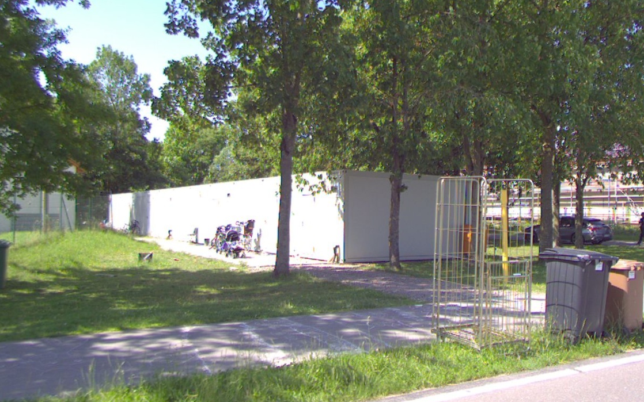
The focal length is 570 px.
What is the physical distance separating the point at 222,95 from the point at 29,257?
25.6 ft

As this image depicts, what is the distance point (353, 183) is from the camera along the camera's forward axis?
728 inches

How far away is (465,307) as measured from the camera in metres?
8.17

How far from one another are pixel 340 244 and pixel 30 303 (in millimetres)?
10225

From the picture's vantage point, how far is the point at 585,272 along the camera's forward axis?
6.16m

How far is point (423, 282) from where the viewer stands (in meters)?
11.1

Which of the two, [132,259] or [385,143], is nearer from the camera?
[385,143]

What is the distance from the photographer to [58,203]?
27.0 m

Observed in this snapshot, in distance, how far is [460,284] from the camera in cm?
1066

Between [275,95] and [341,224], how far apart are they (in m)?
7.55

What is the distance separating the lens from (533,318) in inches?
296

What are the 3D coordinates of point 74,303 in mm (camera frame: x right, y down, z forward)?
(-4139, 1646, 9620)

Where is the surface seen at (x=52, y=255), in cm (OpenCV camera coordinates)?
(-814, 158, 1740)

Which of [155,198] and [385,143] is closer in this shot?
[385,143]

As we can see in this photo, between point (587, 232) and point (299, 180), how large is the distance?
17.1 m

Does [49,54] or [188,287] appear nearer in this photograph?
[188,287]

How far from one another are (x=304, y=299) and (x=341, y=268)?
5215 mm

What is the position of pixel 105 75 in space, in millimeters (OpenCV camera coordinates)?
(-22001, -12331, 58581)

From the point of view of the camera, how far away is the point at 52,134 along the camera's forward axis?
11.9m

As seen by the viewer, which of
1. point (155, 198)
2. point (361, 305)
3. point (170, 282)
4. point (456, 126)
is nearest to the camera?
point (361, 305)

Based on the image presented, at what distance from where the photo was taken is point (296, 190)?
20.8 metres

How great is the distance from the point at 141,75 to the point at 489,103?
5723cm

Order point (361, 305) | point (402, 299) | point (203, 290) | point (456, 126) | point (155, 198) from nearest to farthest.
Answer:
point (361, 305) < point (402, 299) < point (203, 290) < point (456, 126) < point (155, 198)
